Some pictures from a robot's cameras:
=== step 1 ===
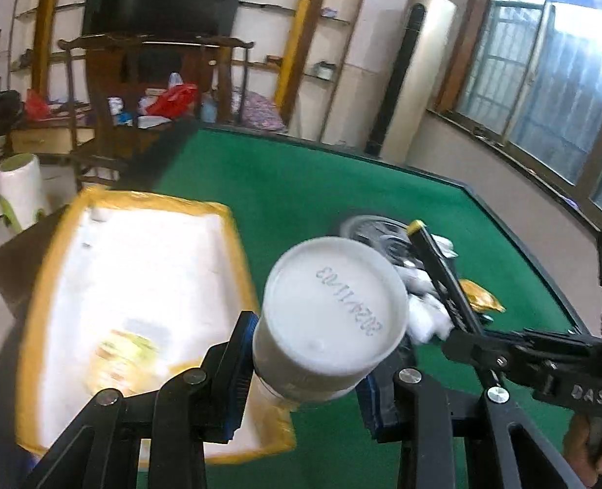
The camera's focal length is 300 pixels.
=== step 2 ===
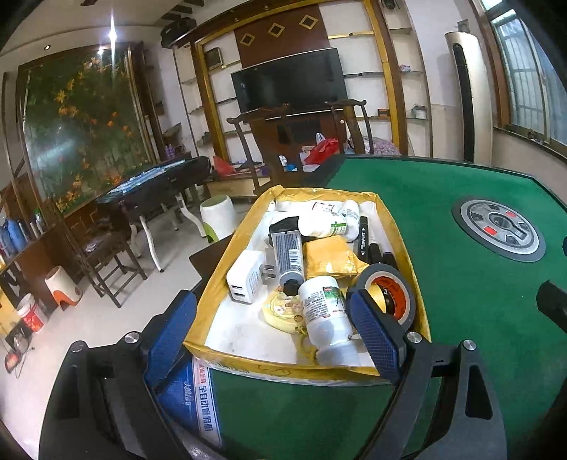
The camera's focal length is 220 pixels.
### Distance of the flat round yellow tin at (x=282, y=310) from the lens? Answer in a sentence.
Its depth is about 177 millimetres.

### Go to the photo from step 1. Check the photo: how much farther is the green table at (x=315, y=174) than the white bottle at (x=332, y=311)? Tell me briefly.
Close to 552 millimetres.

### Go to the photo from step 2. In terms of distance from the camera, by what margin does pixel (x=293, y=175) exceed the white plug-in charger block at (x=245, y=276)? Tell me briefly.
Looks like 1035 millimetres.

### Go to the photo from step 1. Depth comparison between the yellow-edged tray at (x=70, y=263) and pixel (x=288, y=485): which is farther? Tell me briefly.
Looks like the yellow-edged tray at (x=70, y=263).

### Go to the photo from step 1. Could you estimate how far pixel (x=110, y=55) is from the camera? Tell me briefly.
Maybe 1657 millimetres.

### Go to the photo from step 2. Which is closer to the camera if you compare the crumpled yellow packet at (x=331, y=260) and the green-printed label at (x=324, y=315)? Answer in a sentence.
The green-printed label is closer to the camera.

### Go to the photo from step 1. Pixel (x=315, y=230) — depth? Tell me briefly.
About 447 millimetres.

